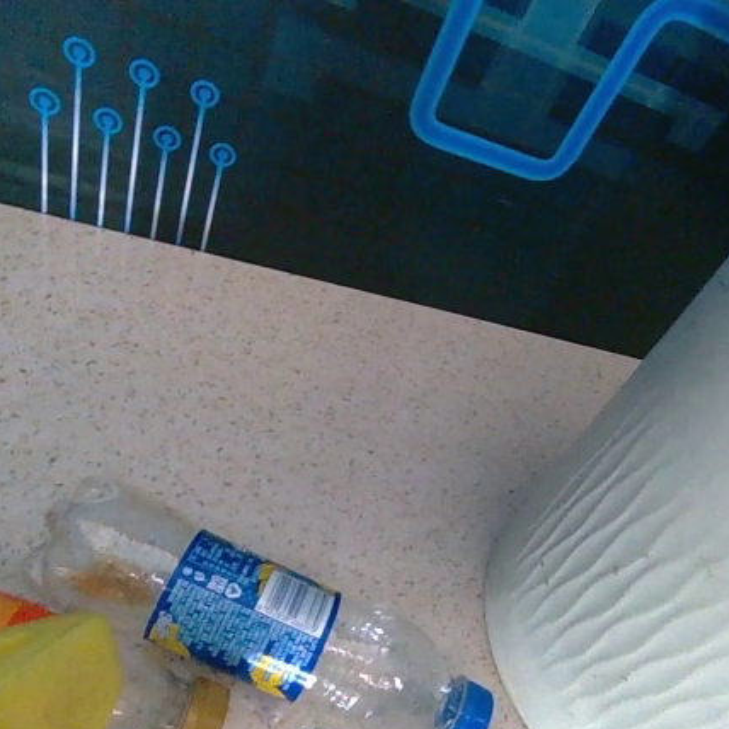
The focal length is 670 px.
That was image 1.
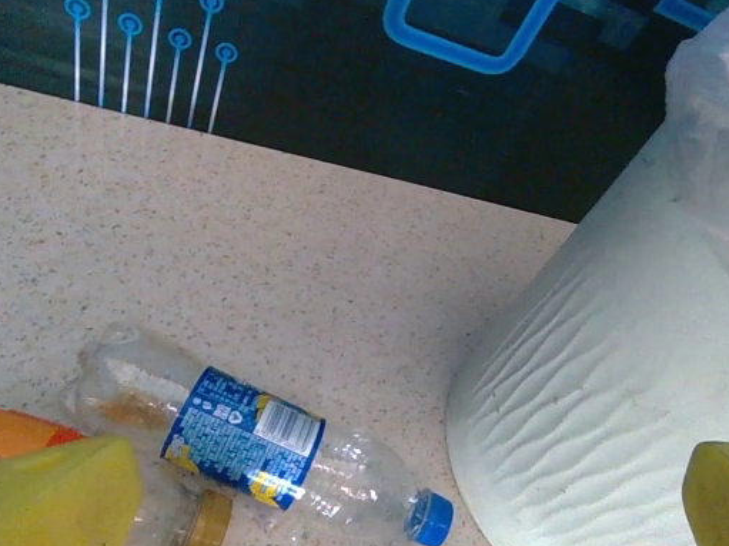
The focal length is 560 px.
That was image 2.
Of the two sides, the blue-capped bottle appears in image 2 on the left.
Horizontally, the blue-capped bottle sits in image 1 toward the left.
